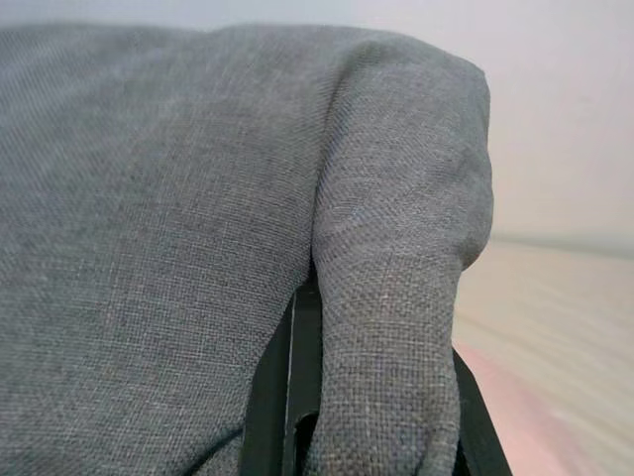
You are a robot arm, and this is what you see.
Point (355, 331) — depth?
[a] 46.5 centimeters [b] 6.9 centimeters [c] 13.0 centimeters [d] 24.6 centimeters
b
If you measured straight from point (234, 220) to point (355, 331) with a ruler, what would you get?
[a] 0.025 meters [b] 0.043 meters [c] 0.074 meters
b
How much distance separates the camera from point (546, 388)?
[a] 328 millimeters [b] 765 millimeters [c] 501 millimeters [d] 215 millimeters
c
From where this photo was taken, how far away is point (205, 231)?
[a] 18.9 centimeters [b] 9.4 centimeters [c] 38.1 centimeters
b
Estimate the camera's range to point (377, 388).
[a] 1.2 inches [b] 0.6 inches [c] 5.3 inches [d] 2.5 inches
d
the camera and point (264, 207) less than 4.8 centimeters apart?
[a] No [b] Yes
a
